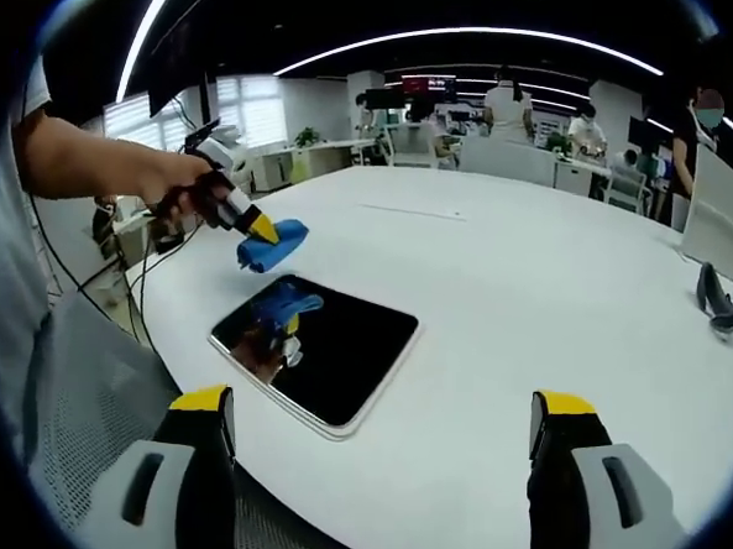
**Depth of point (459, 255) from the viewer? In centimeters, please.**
40.9 centimeters.

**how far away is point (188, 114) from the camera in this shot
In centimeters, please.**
276.0 centimeters.

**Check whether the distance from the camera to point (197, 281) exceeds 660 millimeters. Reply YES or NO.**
NO.

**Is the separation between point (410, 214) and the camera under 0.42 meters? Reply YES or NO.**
NO.

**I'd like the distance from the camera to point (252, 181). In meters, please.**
3.937 meters.

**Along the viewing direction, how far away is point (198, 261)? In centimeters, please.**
46.2 centimeters.

